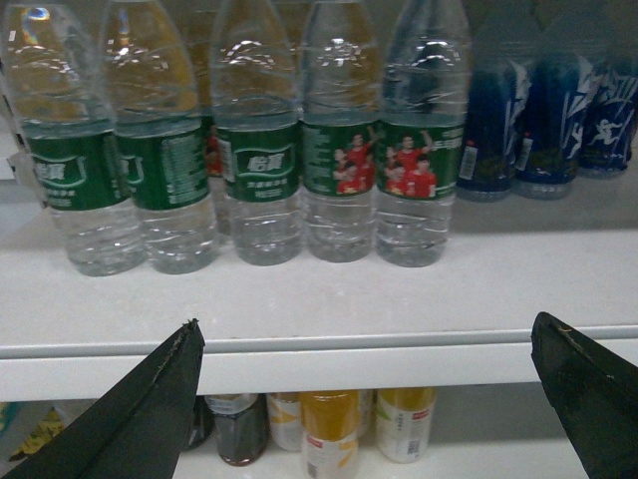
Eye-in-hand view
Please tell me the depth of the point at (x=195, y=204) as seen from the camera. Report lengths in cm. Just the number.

31.1

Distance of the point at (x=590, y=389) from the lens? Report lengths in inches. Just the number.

3.2

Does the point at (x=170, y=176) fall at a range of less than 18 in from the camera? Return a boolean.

True

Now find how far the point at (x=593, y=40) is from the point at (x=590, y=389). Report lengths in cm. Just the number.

44.0

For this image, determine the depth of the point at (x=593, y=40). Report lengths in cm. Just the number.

39.0

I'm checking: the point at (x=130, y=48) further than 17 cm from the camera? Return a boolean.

True

